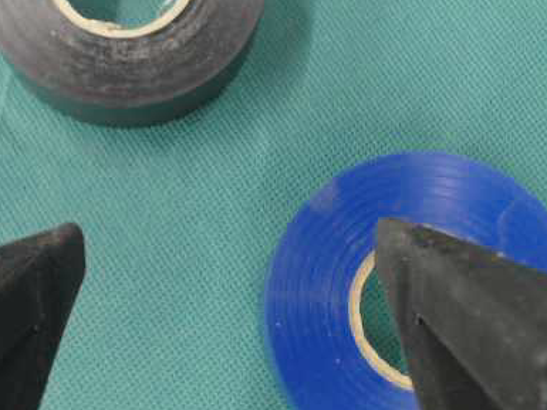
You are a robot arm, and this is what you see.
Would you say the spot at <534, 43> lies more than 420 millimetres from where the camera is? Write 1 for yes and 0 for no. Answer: 0
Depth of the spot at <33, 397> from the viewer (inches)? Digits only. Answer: 5.2
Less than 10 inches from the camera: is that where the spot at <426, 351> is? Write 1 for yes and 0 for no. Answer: 1
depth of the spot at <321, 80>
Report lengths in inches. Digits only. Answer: 9.4
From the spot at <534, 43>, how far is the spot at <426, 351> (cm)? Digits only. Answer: 14.1
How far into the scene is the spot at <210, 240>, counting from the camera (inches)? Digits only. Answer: 9.0
